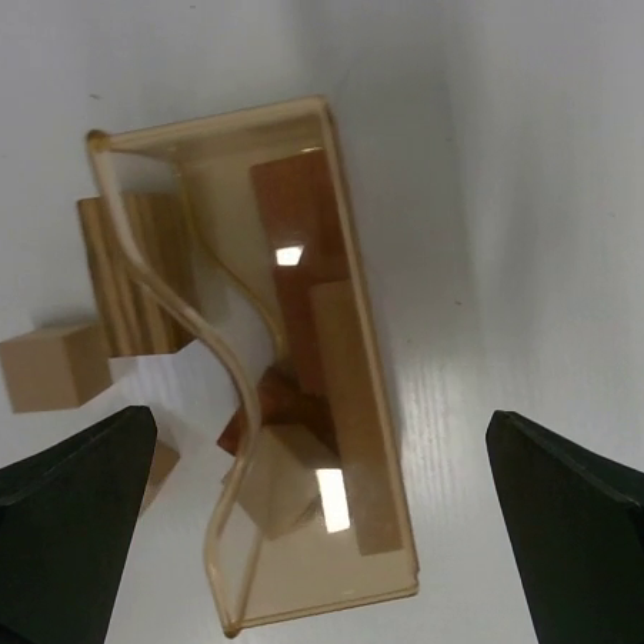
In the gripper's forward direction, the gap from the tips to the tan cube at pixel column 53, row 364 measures 58 millimeters.
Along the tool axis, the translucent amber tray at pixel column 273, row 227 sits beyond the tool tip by 90 millimeters.
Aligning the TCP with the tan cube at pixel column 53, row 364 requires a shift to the left.
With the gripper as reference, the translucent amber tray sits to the left.
